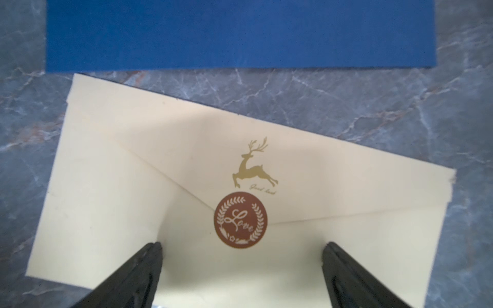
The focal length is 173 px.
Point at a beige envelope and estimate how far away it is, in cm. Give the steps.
Position in the image: (186, 186)
Opposite edges: (51, 174), (432, 264)
Span in the image = sqrt((432 - 51)^2 + (264 - 174)^2) = 391 px
Actual span ≈ 22.3 cm
Depth = focal length * actual span / span in the image = 173 * 22.3 / 391 = 9.9 cm
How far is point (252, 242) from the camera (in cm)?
9.8
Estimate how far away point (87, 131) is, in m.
0.099
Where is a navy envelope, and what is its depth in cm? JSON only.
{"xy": [240, 34], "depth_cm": 9.7}
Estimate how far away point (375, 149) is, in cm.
9.8
